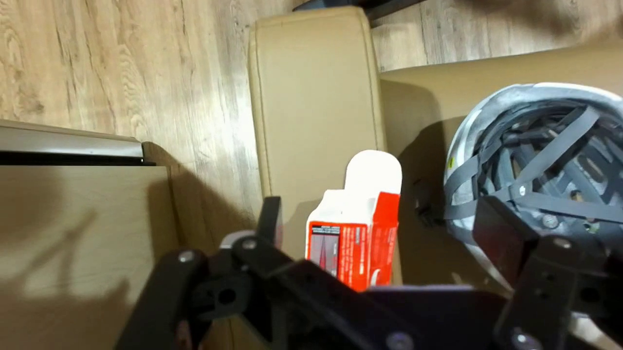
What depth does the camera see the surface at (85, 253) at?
Roughly 66.3 cm
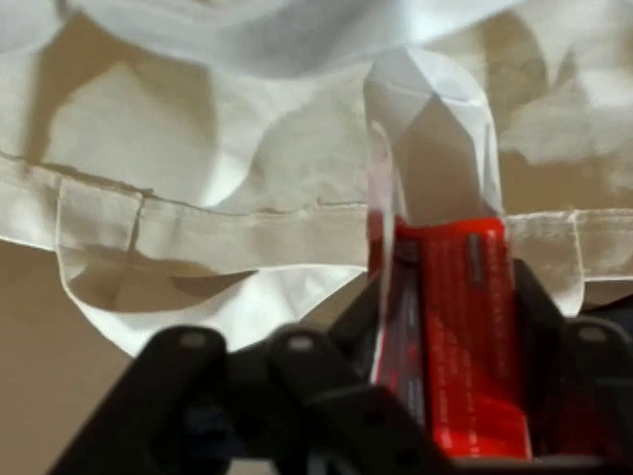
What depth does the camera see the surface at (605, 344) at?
Roughly 12.2 cm
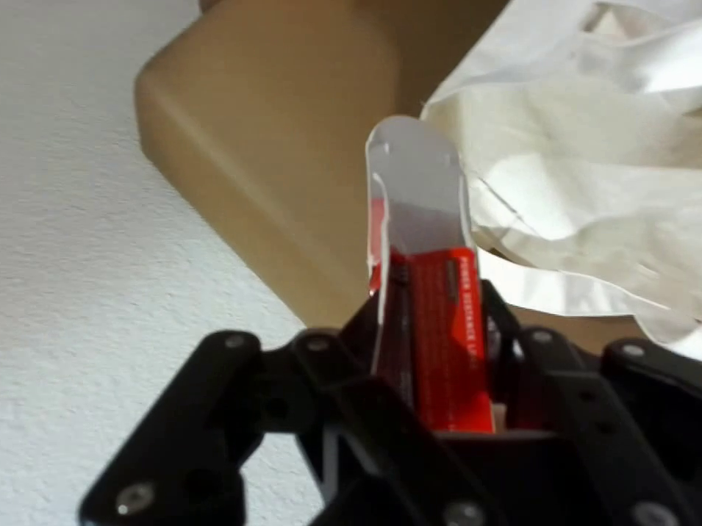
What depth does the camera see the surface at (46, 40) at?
Roughly 66.4 cm
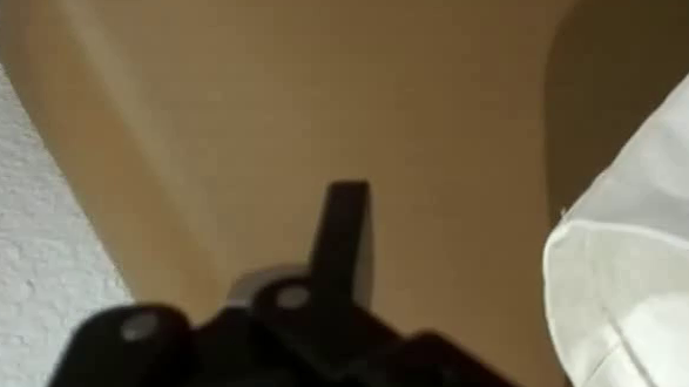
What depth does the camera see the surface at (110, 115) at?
Roughly 43.3 cm
